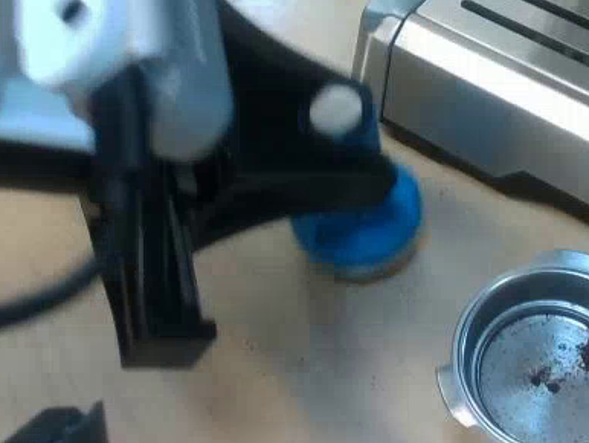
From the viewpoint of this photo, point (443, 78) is 35cm away.
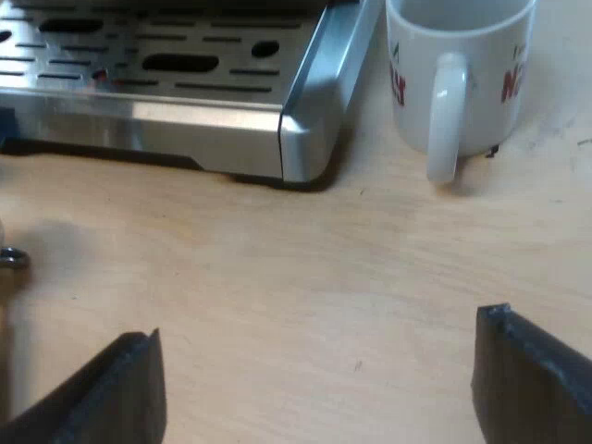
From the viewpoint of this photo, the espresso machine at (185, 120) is 35cm away.
